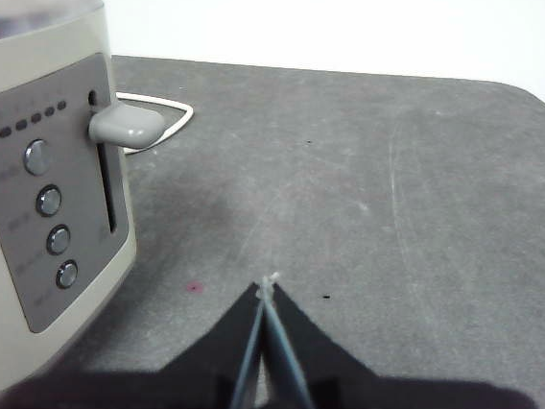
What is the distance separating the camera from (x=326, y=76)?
688mm

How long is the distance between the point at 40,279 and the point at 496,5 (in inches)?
28.82

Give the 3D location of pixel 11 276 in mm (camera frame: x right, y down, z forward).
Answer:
(-103, 29, 171)

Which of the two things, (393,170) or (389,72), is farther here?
(389,72)

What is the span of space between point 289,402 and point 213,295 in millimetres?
204

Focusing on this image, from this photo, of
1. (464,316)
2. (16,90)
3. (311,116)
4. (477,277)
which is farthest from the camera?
(311,116)

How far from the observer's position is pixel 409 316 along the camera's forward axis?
0.923 feet

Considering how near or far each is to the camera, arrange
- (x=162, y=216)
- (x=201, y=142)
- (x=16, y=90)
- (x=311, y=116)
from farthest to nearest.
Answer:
(x=311, y=116), (x=201, y=142), (x=162, y=216), (x=16, y=90)

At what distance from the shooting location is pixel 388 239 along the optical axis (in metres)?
0.347

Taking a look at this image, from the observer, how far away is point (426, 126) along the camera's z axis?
1.798 feet

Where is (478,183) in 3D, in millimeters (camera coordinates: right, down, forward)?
(204, -20, 432)

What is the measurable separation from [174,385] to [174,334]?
212 millimetres

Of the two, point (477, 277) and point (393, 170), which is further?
point (393, 170)

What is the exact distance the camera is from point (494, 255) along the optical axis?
13.35 inches

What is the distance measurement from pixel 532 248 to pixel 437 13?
463 mm

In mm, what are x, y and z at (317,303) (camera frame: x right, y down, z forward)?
(29, 66, 285)

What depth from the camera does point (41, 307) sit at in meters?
0.191

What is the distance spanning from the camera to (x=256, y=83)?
0.637 m

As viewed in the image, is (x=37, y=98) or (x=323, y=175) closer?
(x=37, y=98)

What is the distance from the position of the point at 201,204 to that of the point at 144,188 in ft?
0.187

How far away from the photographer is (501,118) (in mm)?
586

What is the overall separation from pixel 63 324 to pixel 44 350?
14 mm

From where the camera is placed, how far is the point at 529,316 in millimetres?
289
